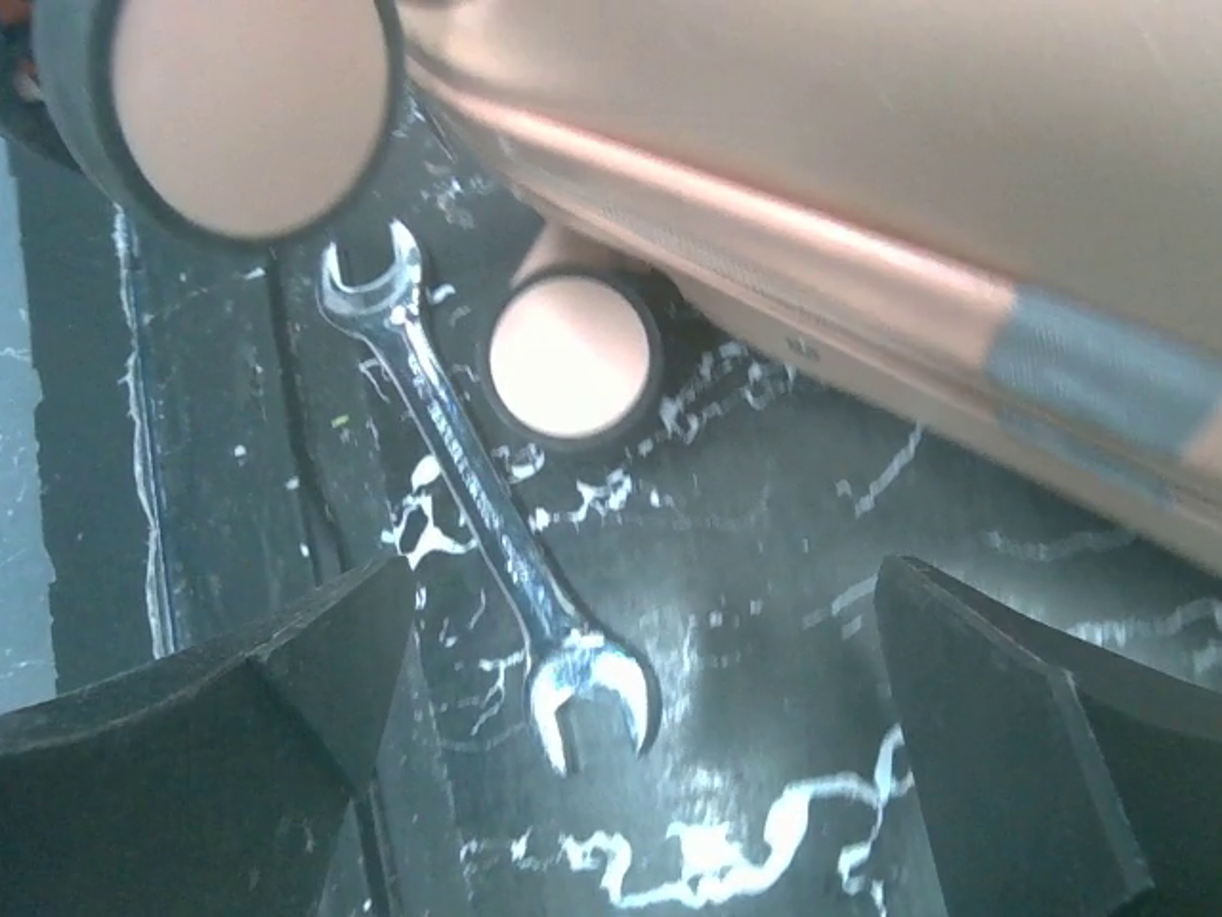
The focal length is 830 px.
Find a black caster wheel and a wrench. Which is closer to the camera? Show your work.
Black caster wheel: at (220, 100), depth: about 11.8 cm
Wrench: at (581, 667), depth: about 27.0 cm
Depths: 11.8 < 27.0
Closer to the camera: black caster wheel
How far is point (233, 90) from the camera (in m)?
0.119
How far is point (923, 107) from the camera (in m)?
0.110
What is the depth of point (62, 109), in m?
0.112
